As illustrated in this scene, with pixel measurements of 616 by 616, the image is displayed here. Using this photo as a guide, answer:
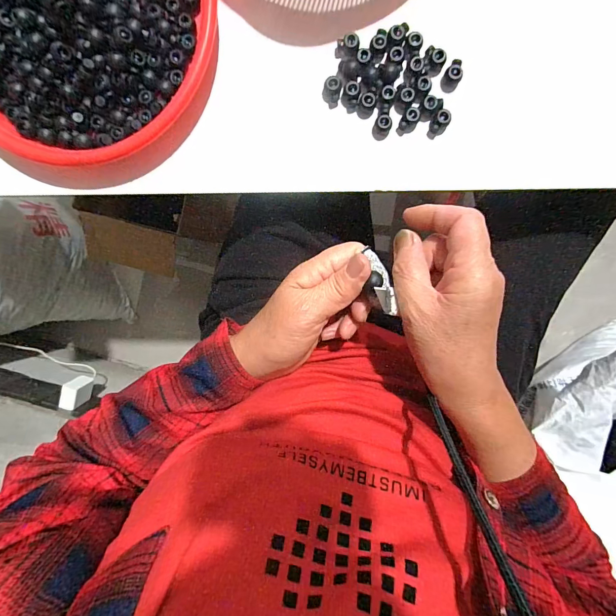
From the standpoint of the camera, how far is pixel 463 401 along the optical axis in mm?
228

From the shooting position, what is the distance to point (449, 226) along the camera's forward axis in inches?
8.88

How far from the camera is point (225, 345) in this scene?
27.0 centimetres

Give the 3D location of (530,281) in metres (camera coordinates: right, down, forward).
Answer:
(0.253, -0.030, 0.389)

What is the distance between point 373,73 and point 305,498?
33.4 cm

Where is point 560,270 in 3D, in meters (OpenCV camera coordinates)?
(0.289, -0.043, 0.392)

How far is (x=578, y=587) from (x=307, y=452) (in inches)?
8.41

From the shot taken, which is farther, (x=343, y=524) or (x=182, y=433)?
(x=182, y=433)

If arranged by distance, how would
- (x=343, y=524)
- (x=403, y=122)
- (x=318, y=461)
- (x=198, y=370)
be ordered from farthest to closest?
1. (x=403, y=122)
2. (x=198, y=370)
3. (x=318, y=461)
4. (x=343, y=524)

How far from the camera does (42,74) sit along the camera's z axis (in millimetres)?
292

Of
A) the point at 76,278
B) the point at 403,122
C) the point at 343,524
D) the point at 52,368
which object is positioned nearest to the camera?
the point at 343,524

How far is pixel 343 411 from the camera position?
272 mm

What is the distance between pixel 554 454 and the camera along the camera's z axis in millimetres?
534

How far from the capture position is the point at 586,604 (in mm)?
228

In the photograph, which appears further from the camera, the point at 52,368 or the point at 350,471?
the point at 52,368

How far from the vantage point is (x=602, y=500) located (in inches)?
21.77

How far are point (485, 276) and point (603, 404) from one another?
41.7 cm

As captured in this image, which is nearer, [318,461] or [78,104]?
[318,461]

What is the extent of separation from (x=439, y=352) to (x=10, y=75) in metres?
0.420

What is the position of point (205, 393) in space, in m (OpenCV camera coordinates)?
(-0.081, 0.068, 0.271)

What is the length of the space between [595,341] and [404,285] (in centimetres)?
80.0

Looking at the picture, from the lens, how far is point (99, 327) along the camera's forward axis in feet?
2.890

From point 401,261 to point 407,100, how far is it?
162 mm
